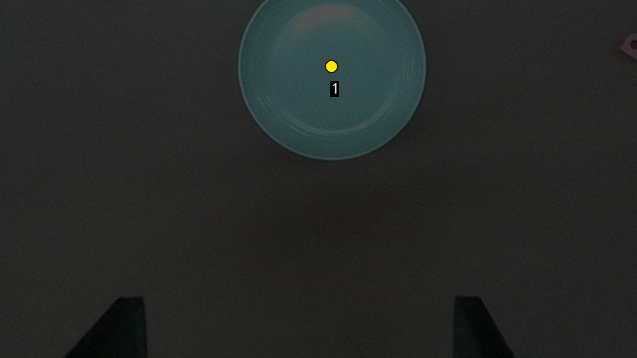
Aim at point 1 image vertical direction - up
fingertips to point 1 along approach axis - 414 mm
